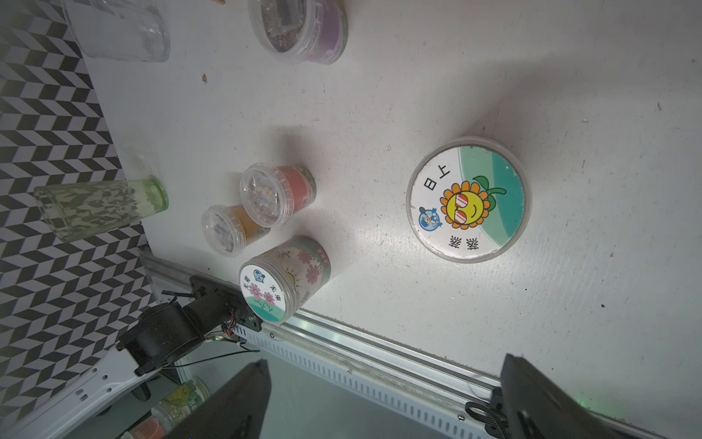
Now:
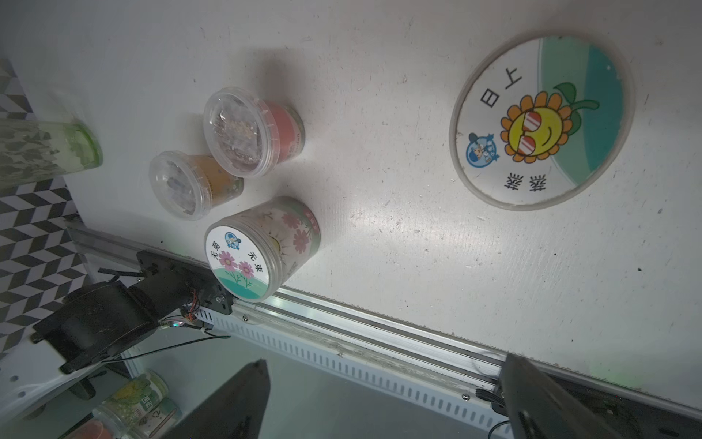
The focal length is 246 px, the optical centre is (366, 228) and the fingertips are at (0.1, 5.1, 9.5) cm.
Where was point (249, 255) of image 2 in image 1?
[271, 287]
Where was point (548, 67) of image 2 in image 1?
[466, 165]
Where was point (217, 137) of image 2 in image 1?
[249, 197]
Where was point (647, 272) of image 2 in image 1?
[610, 308]
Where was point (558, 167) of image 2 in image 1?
[485, 233]
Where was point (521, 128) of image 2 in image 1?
[454, 205]
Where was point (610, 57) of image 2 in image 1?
[508, 161]
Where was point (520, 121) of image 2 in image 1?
[453, 200]
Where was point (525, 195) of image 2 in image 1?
[465, 252]
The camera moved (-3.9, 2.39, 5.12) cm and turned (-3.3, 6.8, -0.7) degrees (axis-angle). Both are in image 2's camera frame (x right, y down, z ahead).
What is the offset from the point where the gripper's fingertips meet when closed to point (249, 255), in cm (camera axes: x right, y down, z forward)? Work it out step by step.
Same point in image 1: (271, 287)
Lens distortion: small, but non-square pixels can throw off triangulation
Depth by eye ≈ 22.9 cm
Right of the camera ≈ -11.0 cm
Down from the camera ≈ 2.3 cm
From the fingertips = (right, down, depth) − fingertips = (-11.0, 2.3, 22.9) − (0.1, 5.1, 9.5) = (-11.1, -2.8, 13.4) cm
Between the fingers? no
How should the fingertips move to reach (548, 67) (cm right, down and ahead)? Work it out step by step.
Same point in image 1: (466, 165)
Lens distortion: small
With the camera's turn undone = (466, 165) rotated by (3.3, -6.8, 0.7) degrees = (436, 154)
Parallax in x = 436 − 548 = -112 px
Pixels from centre = 436 − 366 = 70 px
Depth = (focal length × move right − pixels from centre × move ahead) ÷ parallax = (246 × (-3.9) − 70 × 5.12) ÷ (-112) = (-959.4 − 358.4) ÷ (-112) = -1317.8 ÷ (-112) = 11.8 cm
Right of the camera ≈ 8.7 cm
Down from the camera ≈ -7.3 cm
From the fingertips = (right, down, depth) − fingertips = (8.7, -7.3, 11.8) − (0.1, 5.1, 9.5) = (8.6, -12.4, 2.3) cm
Between the fingers? no
